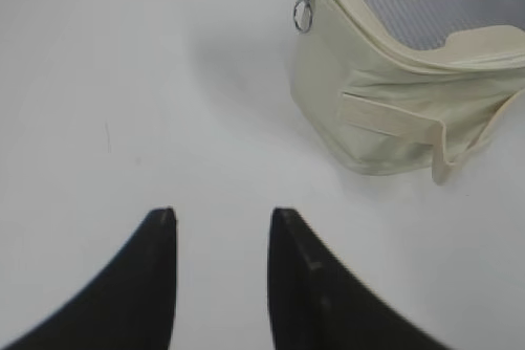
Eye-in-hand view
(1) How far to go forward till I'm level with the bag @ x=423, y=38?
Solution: about 25.2 cm
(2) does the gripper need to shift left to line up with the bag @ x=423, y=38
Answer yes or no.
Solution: no
